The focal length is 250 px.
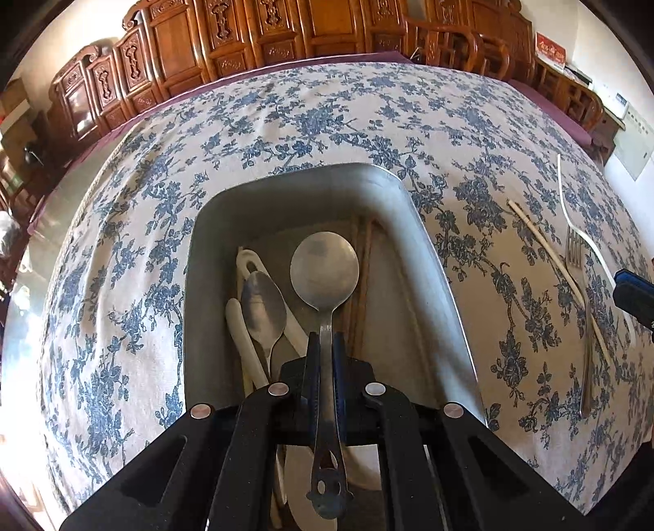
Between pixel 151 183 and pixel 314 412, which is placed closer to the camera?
pixel 314 412

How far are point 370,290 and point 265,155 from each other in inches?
7.20

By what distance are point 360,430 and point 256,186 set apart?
14.0 centimetres

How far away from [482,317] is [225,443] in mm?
163

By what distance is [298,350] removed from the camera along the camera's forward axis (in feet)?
0.471

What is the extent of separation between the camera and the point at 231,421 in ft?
0.220

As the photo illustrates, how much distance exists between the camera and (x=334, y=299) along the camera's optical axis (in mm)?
141

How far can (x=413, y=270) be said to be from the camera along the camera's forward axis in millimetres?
141

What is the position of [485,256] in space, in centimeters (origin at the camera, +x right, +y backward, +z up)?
(12.2, -16.6, 1.7)

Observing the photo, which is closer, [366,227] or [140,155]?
[366,227]

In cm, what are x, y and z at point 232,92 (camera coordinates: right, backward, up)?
(-18.4, -36.7, 36.4)

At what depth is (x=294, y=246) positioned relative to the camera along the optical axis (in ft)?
0.584

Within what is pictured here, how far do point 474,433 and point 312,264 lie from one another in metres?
0.117

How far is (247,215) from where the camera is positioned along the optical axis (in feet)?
0.518

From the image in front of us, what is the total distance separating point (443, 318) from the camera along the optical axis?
4.28 inches

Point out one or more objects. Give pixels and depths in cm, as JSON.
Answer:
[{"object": "metal spoon", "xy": [324, 273], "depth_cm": 14.1}, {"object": "grey metal box", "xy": [425, 253], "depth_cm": 11.8}]

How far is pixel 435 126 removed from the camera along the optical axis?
25.0 cm

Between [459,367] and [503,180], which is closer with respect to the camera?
[459,367]
